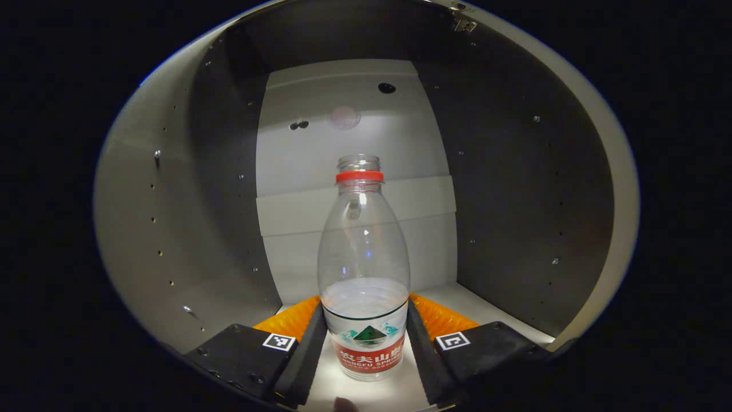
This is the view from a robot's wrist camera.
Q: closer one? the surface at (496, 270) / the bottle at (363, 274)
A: Closer: the bottle at (363, 274)
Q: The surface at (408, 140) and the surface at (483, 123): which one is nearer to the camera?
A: Should be the surface at (483, 123).
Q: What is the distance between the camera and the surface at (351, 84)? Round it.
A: Depth: 29cm.
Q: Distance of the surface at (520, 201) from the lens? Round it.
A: 15cm, roughly.
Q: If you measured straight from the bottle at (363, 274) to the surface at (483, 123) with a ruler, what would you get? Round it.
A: Just about 25cm.
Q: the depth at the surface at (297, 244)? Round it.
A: Estimated at 28cm.
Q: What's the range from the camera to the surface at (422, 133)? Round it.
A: It's 31cm away.
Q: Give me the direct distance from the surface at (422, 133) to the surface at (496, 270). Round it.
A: Estimated: 29cm.
